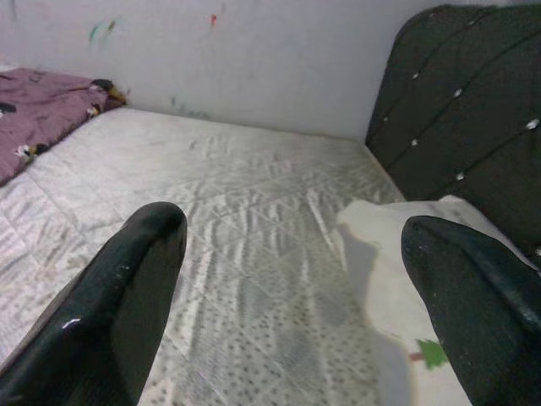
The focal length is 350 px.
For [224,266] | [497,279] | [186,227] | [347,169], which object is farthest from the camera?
[347,169]

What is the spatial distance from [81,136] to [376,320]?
42.08 inches

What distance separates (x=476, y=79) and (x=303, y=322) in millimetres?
714

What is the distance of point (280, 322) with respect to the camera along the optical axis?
0.605 m

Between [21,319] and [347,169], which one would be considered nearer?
[21,319]

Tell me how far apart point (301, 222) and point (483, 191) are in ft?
1.407

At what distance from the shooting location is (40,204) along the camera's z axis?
785 millimetres

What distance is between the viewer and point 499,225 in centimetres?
72.1

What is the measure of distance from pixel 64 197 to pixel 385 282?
744mm

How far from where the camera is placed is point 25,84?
1.301 m

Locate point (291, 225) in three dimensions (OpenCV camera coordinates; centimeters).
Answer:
(4.7, 6.1, 87.9)

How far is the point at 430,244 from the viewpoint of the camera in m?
0.089

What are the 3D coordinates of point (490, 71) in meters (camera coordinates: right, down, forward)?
(0.508, -0.302, 0.797)

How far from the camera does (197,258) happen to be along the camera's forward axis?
71.2 cm

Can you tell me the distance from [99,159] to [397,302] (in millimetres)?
900

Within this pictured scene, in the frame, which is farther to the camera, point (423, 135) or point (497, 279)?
point (423, 135)

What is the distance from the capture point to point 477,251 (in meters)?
0.074

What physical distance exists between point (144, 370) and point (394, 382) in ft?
1.608

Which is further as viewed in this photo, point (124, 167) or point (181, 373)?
point (124, 167)

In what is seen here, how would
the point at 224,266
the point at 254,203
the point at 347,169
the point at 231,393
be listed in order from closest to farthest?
1. the point at 231,393
2. the point at 224,266
3. the point at 254,203
4. the point at 347,169

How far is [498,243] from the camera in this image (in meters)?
0.078

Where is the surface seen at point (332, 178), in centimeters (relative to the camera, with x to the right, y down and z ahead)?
(20.1, -7.6, 115.6)

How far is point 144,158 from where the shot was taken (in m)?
1.066
